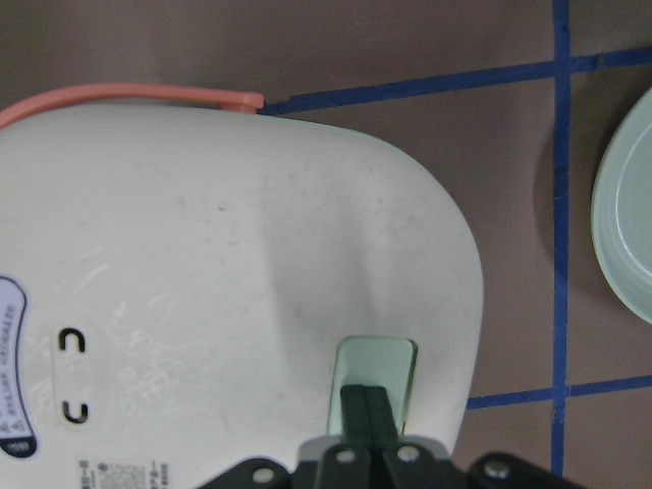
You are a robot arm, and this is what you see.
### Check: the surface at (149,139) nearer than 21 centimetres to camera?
Yes

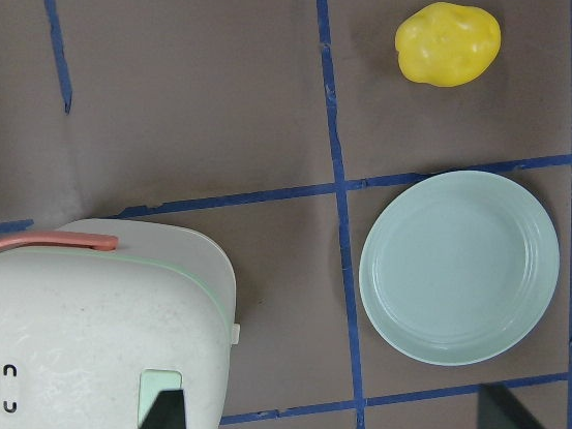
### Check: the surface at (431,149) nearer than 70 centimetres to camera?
Yes

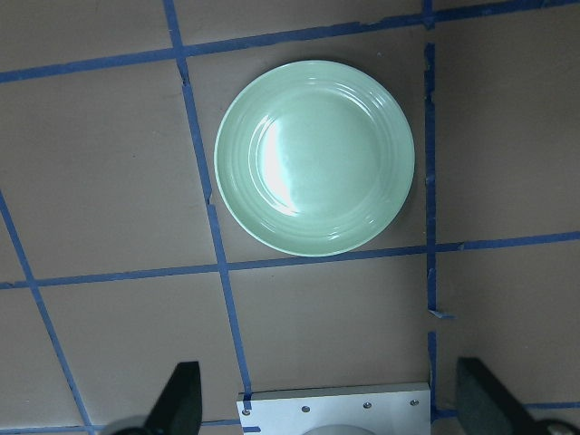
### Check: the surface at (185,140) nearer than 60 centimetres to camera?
Yes

